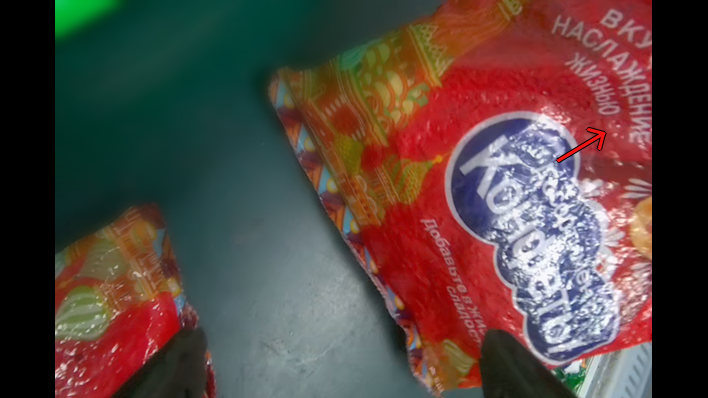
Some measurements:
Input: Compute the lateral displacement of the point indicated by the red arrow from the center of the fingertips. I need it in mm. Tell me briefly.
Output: Around 105 millimeters to the right.
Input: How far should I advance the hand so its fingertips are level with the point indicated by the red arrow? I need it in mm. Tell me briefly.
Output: Around 66 millimeters forward.
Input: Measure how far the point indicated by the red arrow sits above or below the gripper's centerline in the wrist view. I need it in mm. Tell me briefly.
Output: Roughly 33 millimeters up.
